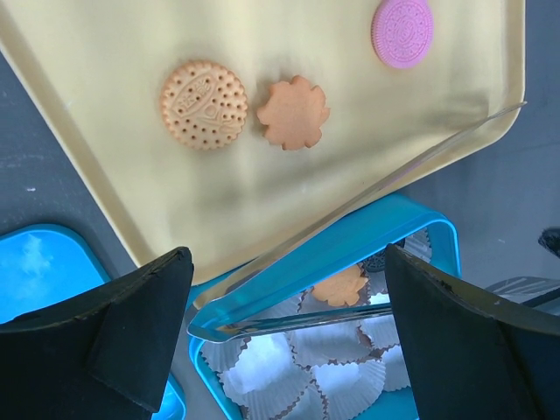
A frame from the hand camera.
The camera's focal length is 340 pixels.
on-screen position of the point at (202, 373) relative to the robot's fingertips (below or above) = below
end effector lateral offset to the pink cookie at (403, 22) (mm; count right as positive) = 74
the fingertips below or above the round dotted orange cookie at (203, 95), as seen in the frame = below
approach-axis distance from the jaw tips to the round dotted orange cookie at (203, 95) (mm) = 86
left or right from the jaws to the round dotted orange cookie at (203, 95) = left
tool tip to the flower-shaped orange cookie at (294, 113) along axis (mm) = 94
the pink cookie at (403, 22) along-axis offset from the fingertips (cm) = 15
